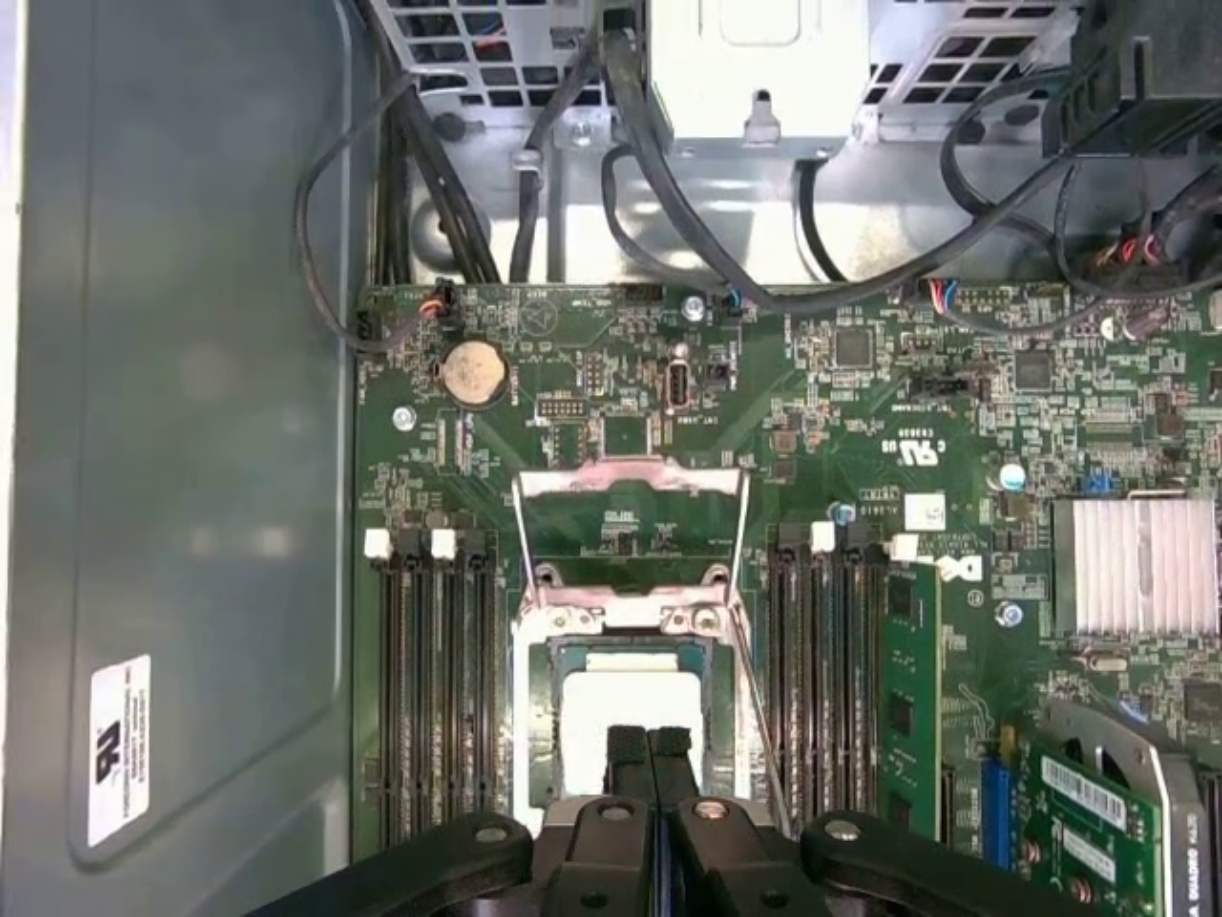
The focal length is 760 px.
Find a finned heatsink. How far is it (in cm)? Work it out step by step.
Pixel: (1135, 558)
Endpoints: (1137, 499), (1137, 633)
Size in pixels = 633 − 499 = 134 px
Physical size ≈ 4.1 cm
Distance from the camera = focal length × physical size / size in pixels = 760 × 4.1 / 134 = 23.3 cm
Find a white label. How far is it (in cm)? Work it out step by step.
Pixel: (121, 686)
Endpoints: (117, 830), (120, 664)
Size in pixels = √((120 − 117)² + (830 − 664)²) = 166 px
Physical size ≈ 3.0 cm
Distance from the camera = focal length × physical size / size in pixels = 760 × 3.0 / 166 = 13.7 cm
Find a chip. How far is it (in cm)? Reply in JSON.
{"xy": [854, 348], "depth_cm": 24.5}
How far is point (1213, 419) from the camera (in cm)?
24.1
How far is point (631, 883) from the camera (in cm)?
9.1
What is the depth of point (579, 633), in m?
0.24
